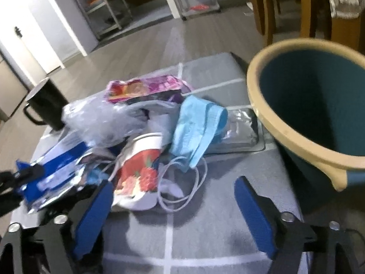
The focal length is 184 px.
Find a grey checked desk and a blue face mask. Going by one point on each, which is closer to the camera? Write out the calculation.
Grey checked desk: pixel (204, 234), depth ≈ 15.6 cm
Blue face mask: pixel (198, 127), depth ≈ 19.9 cm
Compare the depths: 15.6 < 19.9
Answer: grey checked desk
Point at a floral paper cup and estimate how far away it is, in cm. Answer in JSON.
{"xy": [142, 172], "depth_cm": 17.7}
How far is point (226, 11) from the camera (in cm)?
124.0
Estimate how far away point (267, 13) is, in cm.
55.9
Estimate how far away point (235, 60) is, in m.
0.327
